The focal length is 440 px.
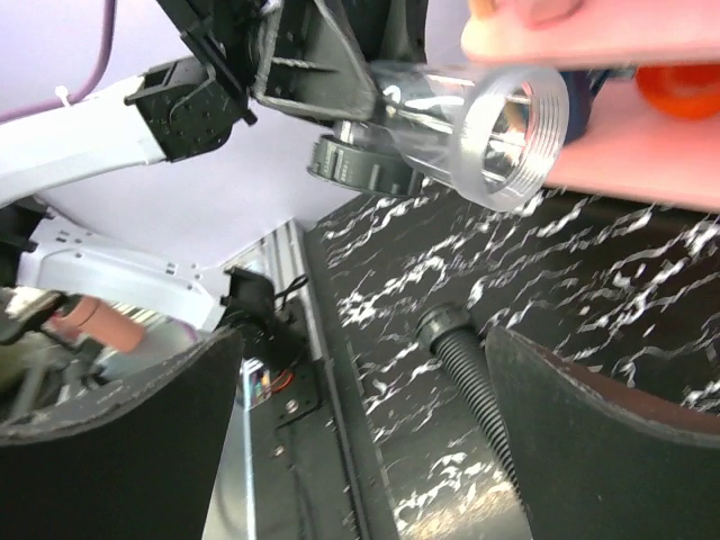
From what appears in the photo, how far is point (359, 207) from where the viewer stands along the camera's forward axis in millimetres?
751

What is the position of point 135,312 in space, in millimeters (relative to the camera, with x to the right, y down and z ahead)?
(-461, 75, 882)

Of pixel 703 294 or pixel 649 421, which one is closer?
pixel 649 421

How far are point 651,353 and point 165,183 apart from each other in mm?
718

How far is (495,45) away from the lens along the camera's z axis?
1.504 feet

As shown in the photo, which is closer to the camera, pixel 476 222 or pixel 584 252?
pixel 584 252

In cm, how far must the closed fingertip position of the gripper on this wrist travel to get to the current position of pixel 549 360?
6.4

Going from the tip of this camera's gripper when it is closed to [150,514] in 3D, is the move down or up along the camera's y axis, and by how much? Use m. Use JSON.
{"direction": "down", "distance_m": 0.029}

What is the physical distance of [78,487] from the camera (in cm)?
6.7

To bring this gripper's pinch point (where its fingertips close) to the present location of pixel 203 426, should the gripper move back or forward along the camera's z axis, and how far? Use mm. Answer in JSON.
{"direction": "back", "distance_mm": 33}

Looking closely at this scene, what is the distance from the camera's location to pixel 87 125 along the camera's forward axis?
1.107 ft

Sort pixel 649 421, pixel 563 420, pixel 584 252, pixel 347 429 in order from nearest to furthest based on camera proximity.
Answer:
pixel 649 421 < pixel 563 420 < pixel 584 252 < pixel 347 429

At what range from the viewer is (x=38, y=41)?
572mm

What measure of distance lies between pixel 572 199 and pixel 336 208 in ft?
1.29

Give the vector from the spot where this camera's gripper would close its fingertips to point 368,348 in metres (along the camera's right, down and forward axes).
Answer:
(0.007, 0.073, 0.409)

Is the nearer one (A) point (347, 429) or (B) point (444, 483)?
(B) point (444, 483)

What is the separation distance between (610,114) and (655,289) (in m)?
0.25

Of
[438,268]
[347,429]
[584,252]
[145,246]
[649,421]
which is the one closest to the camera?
[649,421]

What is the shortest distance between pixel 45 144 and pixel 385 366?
39.5 centimetres

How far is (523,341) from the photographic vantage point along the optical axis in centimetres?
12.1

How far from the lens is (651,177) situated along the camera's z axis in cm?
46.7

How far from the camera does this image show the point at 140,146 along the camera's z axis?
1.141ft

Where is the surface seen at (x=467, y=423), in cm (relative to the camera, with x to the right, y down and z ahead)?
(10.2, 14.8, 43.7)

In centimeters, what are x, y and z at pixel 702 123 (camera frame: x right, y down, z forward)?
(36.7, -16.5, 47.3)

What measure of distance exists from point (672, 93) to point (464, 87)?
42.6 cm

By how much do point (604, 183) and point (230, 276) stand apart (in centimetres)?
44.5

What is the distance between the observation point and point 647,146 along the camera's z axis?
491mm
